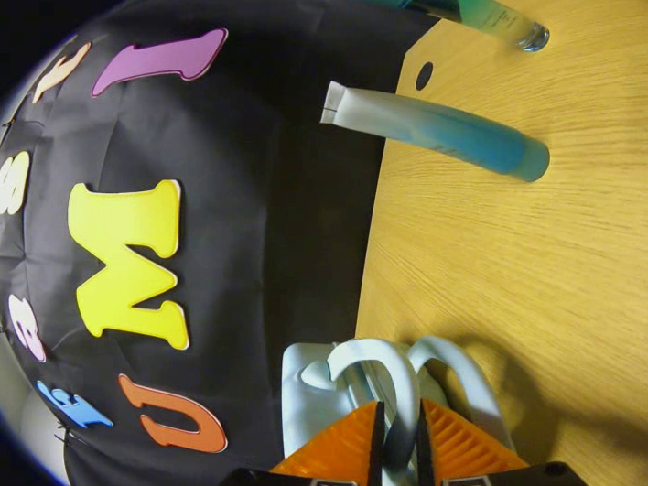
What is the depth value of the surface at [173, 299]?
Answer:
The surface at [173, 299] lies at roughly 47.4 cm from the camera.
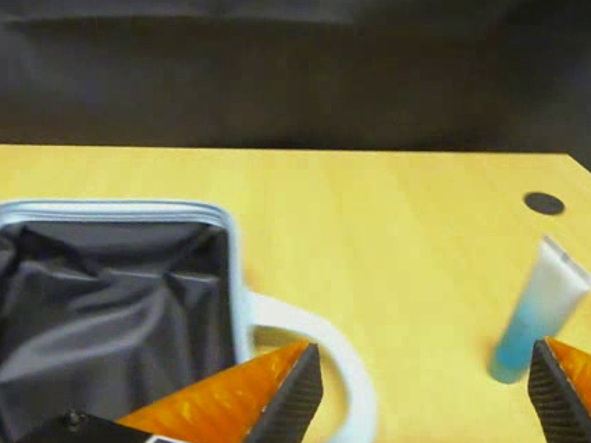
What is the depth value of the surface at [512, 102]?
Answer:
The surface at [512, 102] lies at roughly 48.8 cm from the camera.
